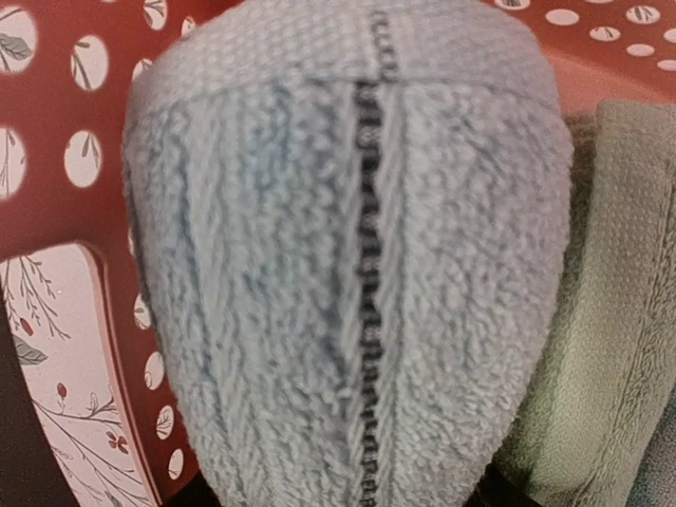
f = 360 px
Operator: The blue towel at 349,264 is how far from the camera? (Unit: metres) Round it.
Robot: about 0.05 m
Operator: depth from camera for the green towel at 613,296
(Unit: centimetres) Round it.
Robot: about 6 cm
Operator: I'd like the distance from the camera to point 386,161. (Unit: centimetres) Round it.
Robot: about 4 cm
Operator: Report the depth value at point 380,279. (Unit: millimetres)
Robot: about 47 mm
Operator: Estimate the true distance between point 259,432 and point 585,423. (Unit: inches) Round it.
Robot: about 3 in
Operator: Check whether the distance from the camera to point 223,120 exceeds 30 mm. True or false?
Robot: true
